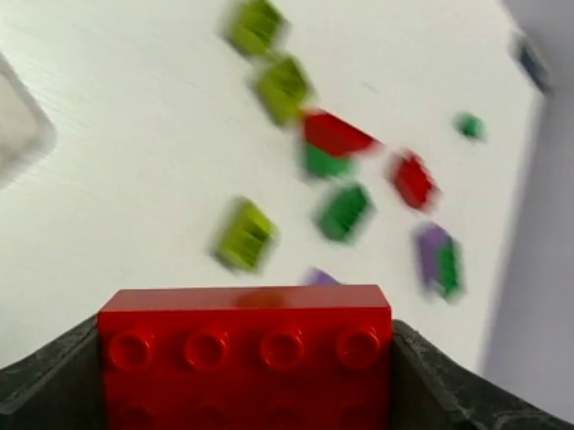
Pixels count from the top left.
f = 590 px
Q1. Give me the depth of the loose lego. Use m. Digits only.
A1. 0.516

Q2. I need the actual distance from the red brick near (245, 364) to the loose lego near (342, 212), not the on-screen one. Use m. Digits only.
A2. 0.395

Q3. What's your best estimate of how long the loose lego is (m)? Digits only.
A3. 0.054

